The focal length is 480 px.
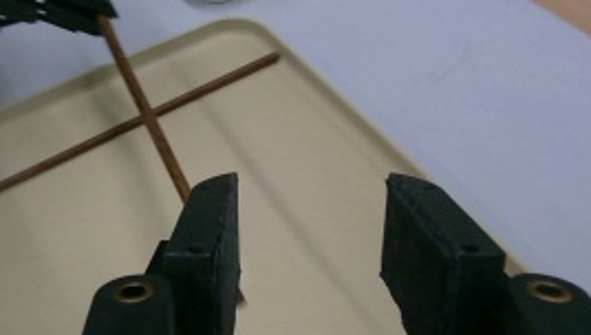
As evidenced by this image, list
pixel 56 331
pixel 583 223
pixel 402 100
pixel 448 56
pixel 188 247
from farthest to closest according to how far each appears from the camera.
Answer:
1. pixel 448 56
2. pixel 402 100
3. pixel 583 223
4. pixel 56 331
5. pixel 188 247

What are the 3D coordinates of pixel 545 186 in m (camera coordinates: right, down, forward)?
(0.160, 0.012, 0.313)

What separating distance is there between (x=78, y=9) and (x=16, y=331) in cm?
18.9

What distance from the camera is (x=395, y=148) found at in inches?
12.19

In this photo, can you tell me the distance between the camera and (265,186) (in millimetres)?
302

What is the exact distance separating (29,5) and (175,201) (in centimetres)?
14.4

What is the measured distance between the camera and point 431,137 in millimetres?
334

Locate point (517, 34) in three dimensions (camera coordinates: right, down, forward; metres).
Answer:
(0.182, -0.110, 0.406)

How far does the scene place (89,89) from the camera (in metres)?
0.348

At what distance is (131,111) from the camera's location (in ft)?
1.105

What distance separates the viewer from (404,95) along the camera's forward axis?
358mm

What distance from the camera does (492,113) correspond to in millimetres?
351

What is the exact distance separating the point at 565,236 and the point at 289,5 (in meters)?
0.278

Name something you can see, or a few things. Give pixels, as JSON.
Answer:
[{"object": "held chopstick", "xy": [164, 150]}]

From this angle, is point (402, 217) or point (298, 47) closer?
point (402, 217)

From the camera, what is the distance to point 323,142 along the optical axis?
1.068ft

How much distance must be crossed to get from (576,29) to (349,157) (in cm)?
24.3

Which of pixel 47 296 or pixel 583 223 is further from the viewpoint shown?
pixel 583 223
